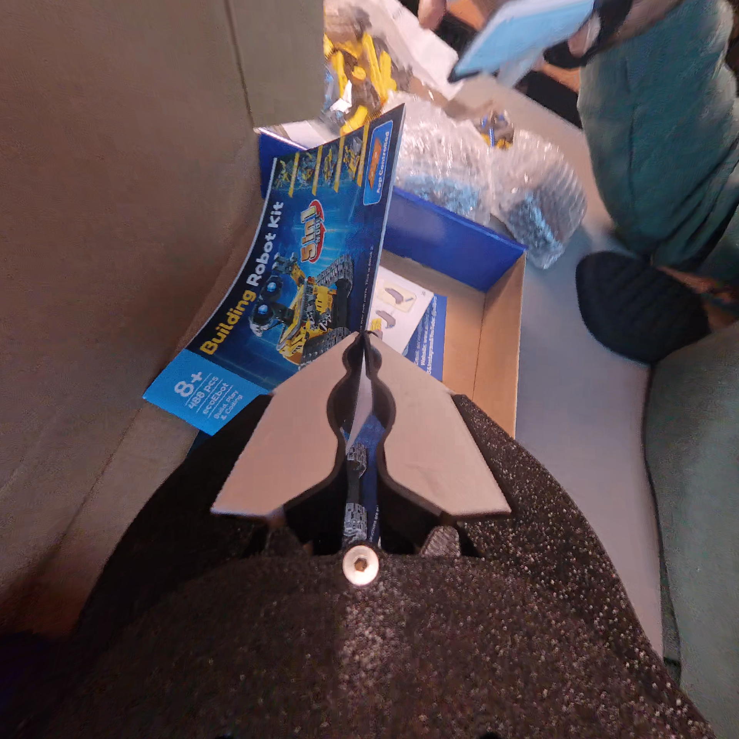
additional distance point <711, 643> beyond point <209, 139> - 28mm
range to point <103, 26> - 109mm
nearest to cam (point <508, 379>|point <31, 429>) - point <31, 429>
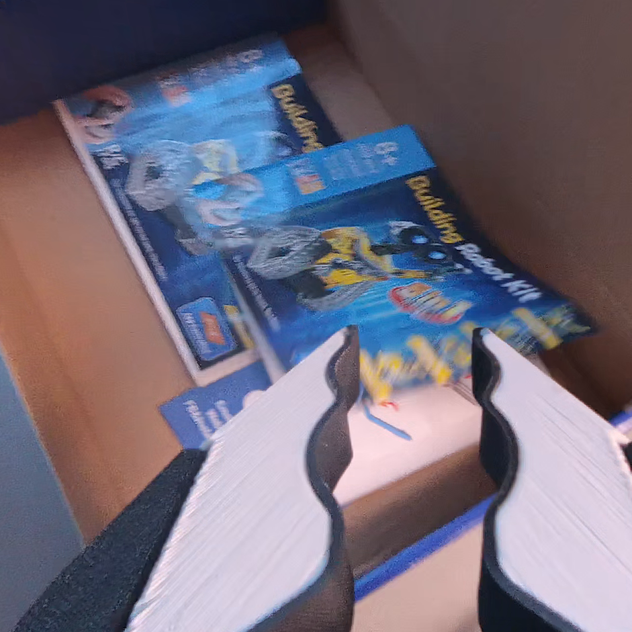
range to point <221, 178> - 320mm
nearest to cam (point <265, 125>|point <452, 508>) - point <452, 508>
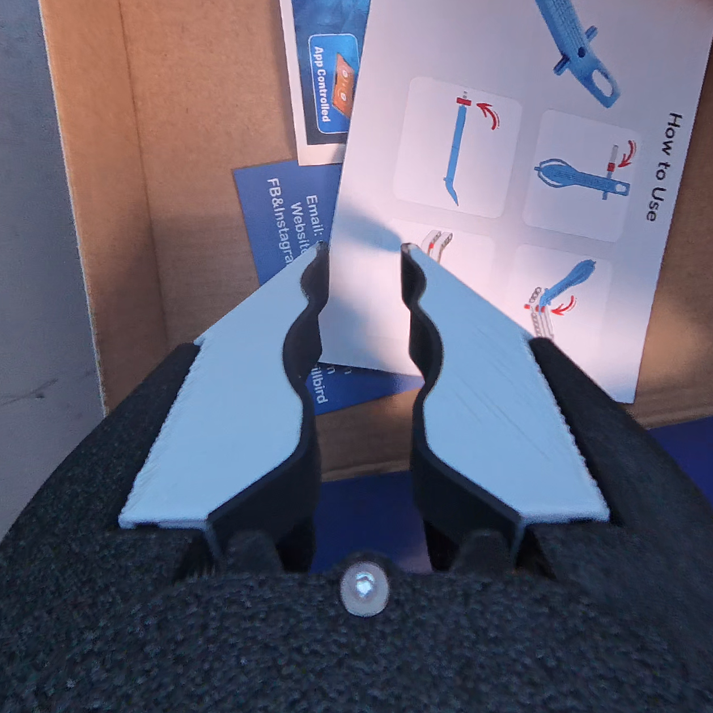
range to point <297, 280> - 113mm
nearest to cam (point <258, 323>|point <295, 165>) - point <258, 323>
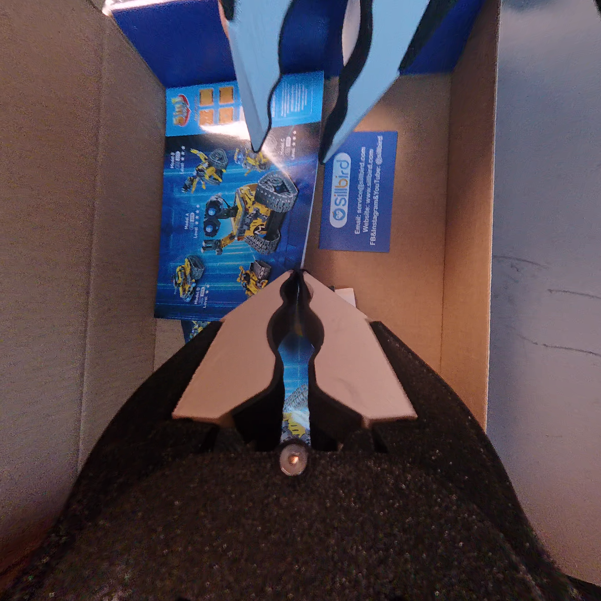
range to point <435, 351> - 177mm
